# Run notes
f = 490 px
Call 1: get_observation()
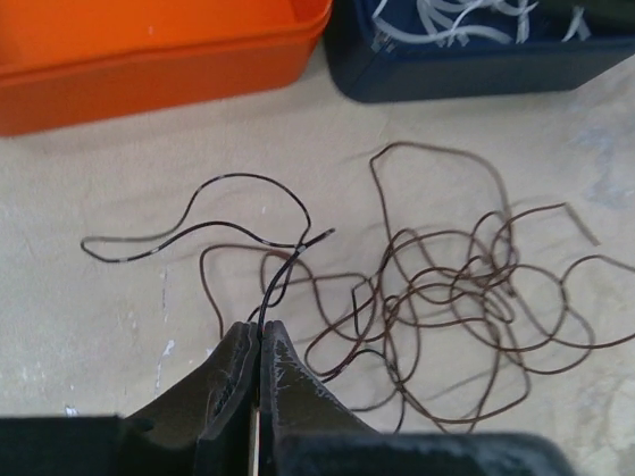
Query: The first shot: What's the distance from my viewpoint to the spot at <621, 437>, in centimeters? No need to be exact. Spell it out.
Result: Thirty centimetres
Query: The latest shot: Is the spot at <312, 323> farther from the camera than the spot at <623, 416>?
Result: No
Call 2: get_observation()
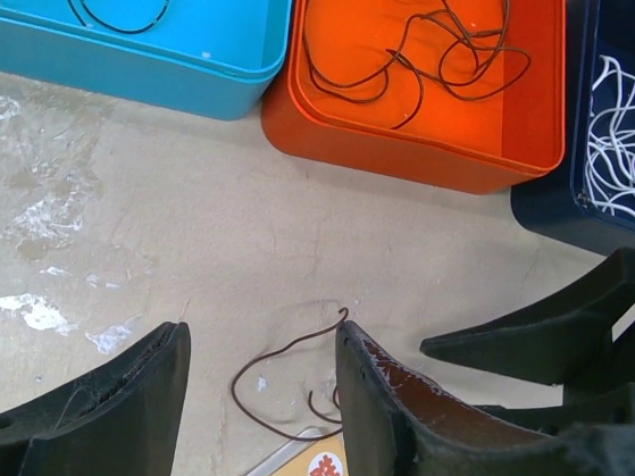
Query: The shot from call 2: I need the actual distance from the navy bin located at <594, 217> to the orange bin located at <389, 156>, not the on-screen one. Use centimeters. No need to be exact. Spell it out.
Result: Fourteen centimetres
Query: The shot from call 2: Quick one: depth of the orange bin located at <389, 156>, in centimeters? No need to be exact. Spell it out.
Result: Thirty centimetres
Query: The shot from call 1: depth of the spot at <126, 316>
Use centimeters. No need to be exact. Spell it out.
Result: Twenty-four centimetres
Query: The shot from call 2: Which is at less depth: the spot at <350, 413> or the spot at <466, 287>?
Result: The spot at <350, 413>
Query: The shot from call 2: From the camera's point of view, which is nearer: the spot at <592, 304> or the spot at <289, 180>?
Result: The spot at <592, 304>
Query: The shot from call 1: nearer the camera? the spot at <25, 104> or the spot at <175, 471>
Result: The spot at <175, 471>
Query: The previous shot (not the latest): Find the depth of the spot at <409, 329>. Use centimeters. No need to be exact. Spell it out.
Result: Twenty-eight centimetres
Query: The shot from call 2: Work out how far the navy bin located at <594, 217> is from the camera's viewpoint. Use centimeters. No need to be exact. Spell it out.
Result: Thirty-three centimetres
